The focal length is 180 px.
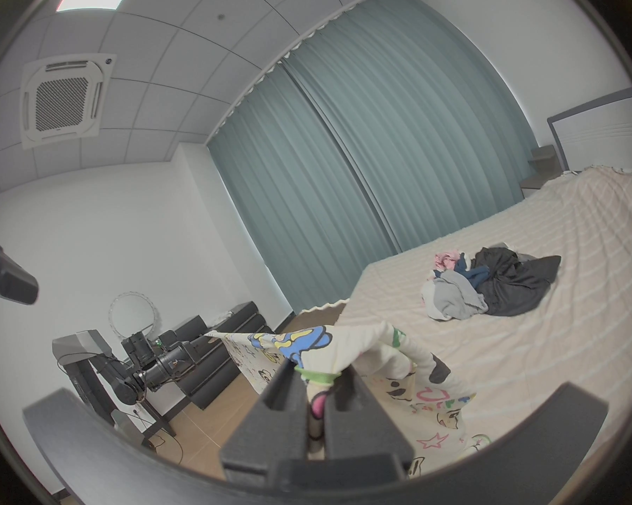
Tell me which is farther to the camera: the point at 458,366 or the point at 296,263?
the point at 296,263

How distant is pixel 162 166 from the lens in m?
1.931

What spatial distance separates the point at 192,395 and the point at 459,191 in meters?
2.931

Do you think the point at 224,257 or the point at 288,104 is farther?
the point at 224,257

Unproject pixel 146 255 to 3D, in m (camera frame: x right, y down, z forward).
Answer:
(-1.857, 0.044, 1.528)

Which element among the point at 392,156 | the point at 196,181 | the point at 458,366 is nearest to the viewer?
the point at 458,366

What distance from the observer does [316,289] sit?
224.0 cm

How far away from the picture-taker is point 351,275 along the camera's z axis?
78.26 inches

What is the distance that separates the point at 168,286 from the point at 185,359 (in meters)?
1.885

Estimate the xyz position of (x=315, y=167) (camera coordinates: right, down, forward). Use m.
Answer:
(0.002, -0.864, 1.750)

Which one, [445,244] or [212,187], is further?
[212,187]

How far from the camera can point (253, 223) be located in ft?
7.560

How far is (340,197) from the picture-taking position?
1.751 metres

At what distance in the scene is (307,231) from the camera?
6.667ft

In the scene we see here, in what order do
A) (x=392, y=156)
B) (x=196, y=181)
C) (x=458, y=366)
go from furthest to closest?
1. (x=196, y=181)
2. (x=392, y=156)
3. (x=458, y=366)

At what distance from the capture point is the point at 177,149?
1934mm

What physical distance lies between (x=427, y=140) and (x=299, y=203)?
1.401 meters

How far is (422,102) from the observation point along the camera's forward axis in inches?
44.95

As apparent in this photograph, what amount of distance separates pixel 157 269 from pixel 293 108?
230.0 centimetres

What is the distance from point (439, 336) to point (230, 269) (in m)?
2.148

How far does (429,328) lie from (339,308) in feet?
5.174

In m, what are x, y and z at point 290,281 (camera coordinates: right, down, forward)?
(-0.327, 0.385, 2.358)

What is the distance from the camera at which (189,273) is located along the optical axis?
1.880 meters
